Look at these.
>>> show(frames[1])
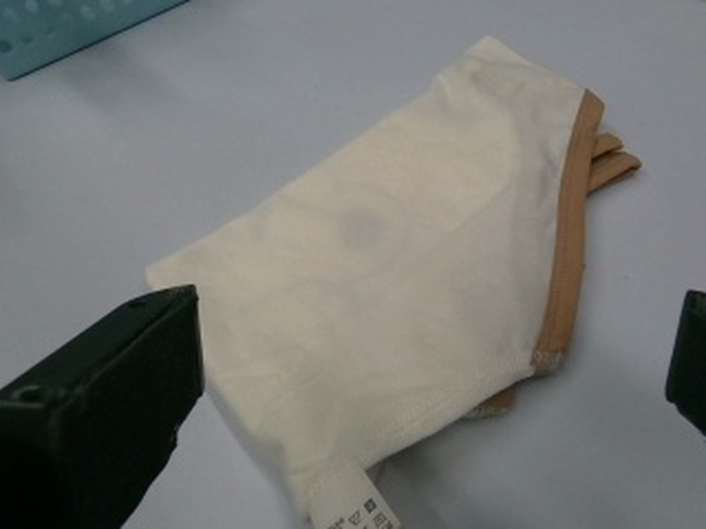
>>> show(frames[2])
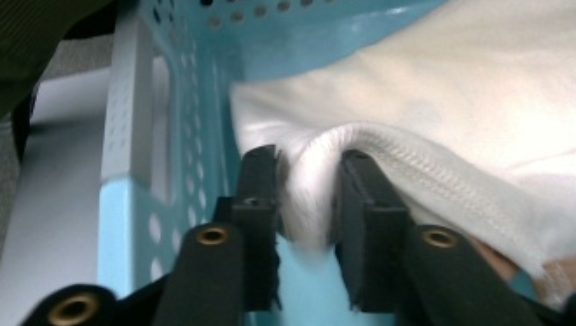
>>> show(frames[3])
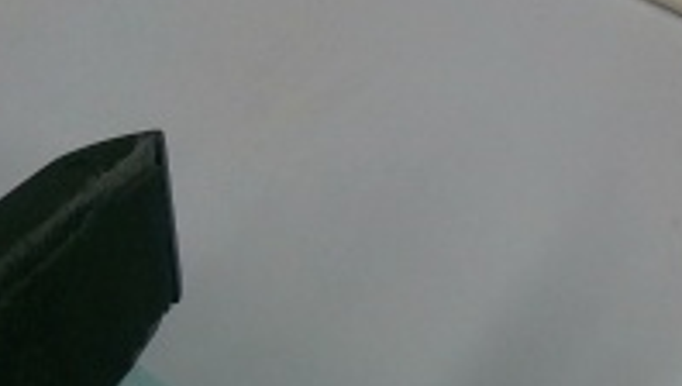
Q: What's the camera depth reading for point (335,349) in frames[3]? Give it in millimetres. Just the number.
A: 219
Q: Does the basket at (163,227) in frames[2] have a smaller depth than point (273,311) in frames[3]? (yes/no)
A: Yes.
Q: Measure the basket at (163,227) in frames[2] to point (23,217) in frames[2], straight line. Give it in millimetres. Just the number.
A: 137
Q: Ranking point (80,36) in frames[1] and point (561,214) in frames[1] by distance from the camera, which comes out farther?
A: point (80,36) in frames[1]
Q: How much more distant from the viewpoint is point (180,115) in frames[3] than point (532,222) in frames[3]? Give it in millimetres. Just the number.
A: 37
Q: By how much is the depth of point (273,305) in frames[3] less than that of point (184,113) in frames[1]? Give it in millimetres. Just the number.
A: 81
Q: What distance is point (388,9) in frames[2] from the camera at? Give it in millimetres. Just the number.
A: 254
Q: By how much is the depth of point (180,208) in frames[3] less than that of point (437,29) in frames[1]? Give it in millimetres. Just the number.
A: 81
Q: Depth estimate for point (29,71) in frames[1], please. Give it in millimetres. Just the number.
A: 364
